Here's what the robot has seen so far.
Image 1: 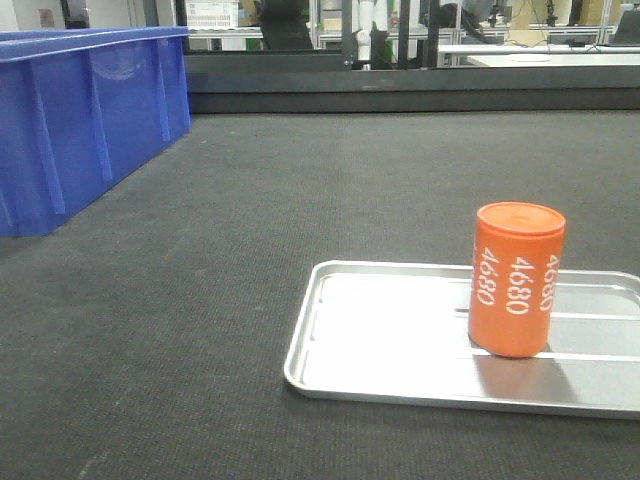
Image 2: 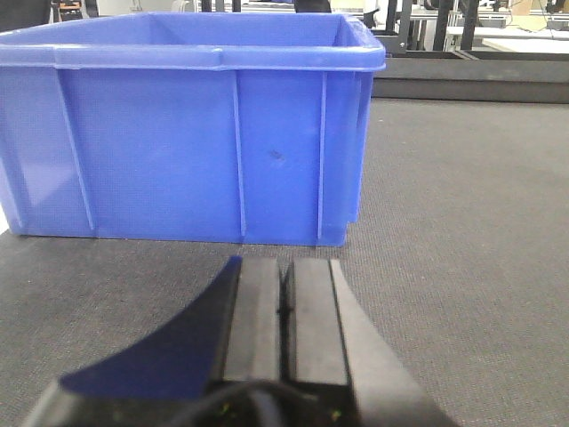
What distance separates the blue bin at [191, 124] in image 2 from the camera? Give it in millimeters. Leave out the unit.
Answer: 346
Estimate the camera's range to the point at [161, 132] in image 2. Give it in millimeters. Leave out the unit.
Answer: 351
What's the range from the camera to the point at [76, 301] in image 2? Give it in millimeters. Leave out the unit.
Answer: 326
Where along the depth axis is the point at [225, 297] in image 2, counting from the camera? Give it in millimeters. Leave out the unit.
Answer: 99
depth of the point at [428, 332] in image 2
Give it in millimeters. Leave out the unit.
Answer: 299
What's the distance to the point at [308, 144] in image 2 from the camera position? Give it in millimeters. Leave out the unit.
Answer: 350
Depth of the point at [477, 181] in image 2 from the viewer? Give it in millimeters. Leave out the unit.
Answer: 544
